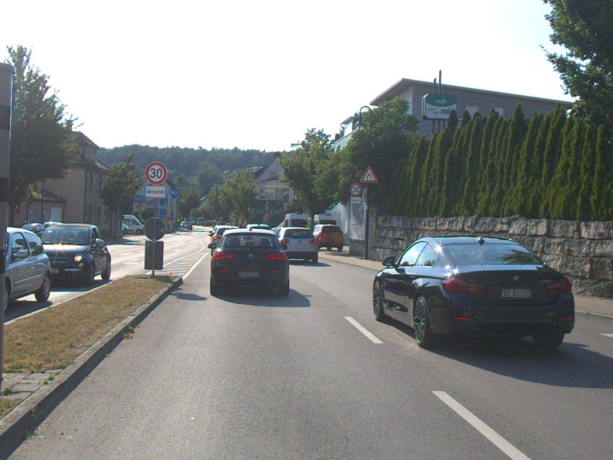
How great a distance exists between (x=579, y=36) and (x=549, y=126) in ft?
25.3

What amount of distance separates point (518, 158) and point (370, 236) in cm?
1476

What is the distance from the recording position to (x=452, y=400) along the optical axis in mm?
7087

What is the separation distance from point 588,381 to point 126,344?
17.7 feet

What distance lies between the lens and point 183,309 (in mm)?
14025

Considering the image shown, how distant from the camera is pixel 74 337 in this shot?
9.26m

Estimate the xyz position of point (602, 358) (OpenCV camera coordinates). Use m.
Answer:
(3.52, 1.46, 9.54)

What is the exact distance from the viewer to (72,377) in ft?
23.3

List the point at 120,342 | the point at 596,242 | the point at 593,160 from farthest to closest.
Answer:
the point at 593,160
the point at 596,242
the point at 120,342

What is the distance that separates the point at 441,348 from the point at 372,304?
5.98m

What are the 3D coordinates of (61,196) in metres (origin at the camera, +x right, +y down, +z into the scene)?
(-22.27, -2.91, 69.55)

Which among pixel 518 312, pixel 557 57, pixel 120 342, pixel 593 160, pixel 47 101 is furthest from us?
pixel 47 101

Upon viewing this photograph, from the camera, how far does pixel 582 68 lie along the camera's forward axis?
52.9 feet

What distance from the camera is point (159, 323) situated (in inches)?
472

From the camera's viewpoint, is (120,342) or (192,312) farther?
(192,312)

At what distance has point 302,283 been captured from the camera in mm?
21535

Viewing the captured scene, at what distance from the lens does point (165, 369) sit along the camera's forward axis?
8135 mm

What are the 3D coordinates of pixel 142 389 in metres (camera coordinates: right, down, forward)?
(-1.53, 1.42, 7.18)

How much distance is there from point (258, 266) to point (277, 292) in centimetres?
67

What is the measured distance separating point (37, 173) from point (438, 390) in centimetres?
3962

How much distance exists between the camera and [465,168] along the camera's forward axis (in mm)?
28187

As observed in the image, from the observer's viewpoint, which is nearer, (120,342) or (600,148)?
(120,342)

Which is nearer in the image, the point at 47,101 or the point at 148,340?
the point at 148,340
